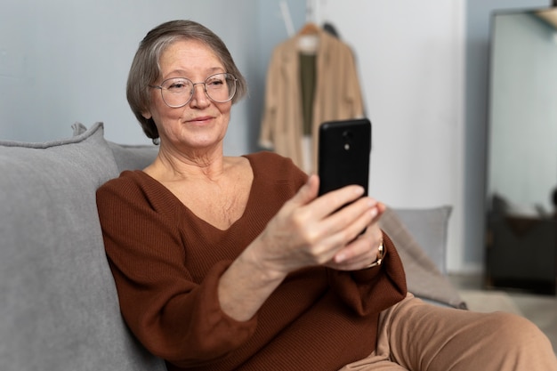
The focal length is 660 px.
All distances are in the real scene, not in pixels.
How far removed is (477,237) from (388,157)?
77 cm

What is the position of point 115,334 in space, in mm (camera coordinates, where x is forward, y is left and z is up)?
(1026, 253, -231)

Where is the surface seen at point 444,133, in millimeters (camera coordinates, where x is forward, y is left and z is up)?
(4266, -1067, 337)

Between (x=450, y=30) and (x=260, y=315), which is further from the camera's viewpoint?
(x=450, y=30)

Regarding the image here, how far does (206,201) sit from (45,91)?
54 centimetres

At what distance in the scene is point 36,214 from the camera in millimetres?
871

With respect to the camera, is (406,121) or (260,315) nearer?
(260,315)

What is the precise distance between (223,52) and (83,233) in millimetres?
600

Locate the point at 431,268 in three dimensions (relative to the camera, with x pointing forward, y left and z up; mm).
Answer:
(2078, -478, -259)

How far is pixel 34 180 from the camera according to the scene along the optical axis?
2.97 feet

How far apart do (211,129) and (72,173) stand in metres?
0.42

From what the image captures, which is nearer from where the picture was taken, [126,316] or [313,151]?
[126,316]

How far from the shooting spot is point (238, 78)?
1505 mm

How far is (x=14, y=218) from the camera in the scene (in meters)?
0.82

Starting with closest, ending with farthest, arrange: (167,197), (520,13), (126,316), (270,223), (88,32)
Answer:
(270,223)
(126,316)
(167,197)
(88,32)
(520,13)

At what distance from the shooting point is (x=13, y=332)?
0.77m

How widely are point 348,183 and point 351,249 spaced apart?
4.4 inches

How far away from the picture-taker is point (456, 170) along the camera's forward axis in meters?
4.26

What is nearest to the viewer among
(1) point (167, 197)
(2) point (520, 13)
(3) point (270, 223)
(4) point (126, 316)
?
(3) point (270, 223)

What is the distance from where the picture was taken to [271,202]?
1397mm

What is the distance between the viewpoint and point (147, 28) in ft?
7.79

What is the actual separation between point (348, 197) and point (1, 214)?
17.1 inches

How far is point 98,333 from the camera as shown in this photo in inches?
38.3
